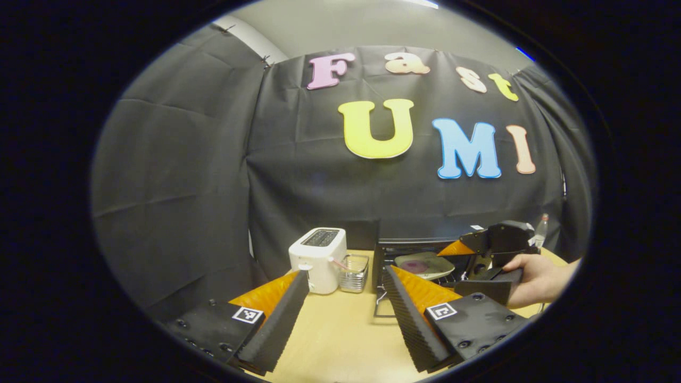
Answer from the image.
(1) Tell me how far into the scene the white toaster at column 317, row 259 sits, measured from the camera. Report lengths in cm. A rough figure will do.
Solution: 41 centimetres
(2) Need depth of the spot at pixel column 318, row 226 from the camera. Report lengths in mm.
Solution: 782 millimetres
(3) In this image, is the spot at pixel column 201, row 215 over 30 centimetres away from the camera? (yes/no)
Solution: yes
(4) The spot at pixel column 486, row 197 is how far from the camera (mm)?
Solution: 589 millimetres
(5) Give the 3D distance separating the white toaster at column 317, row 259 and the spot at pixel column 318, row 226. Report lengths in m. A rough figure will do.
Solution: 0.37 metres
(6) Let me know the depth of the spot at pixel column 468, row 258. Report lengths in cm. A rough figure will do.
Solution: 35 centimetres
